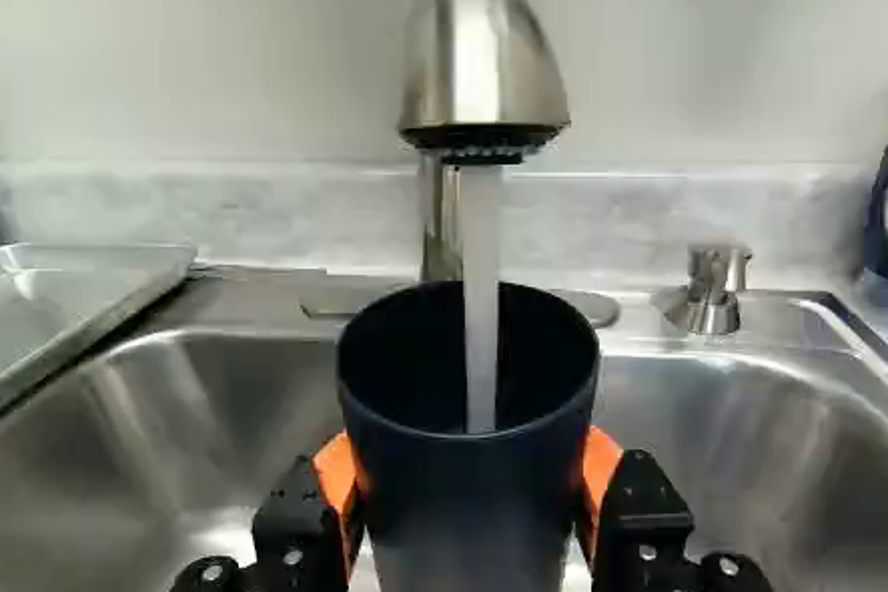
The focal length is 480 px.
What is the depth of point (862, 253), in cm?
41.2
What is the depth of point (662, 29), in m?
0.370
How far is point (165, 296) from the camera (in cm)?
43.8
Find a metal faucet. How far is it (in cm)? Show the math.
Pixel: (708, 310)
Edge pixels: (699, 334), (715, 243)
Apparent span = √((715 - 699)² + (334 - 243)²) = 92 px
True span ≈ 6.8 cm
Depth = focal length · true span / apparent span = 480 · 6.8 / 92 = 35.5 cm
